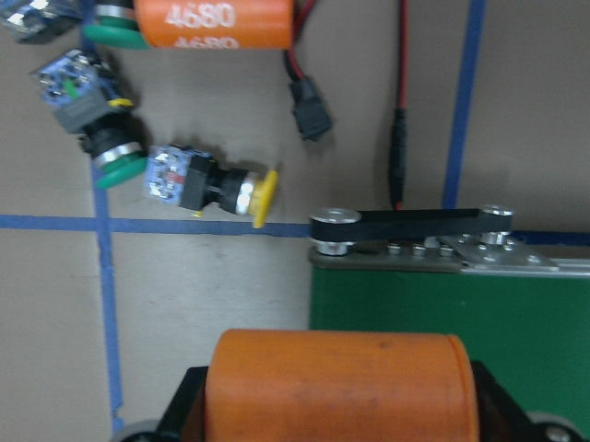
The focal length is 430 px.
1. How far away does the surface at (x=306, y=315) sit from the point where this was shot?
The surface at (x=306, y=315) sits about 0.315 m away.
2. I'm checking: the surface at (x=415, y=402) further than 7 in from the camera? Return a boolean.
False
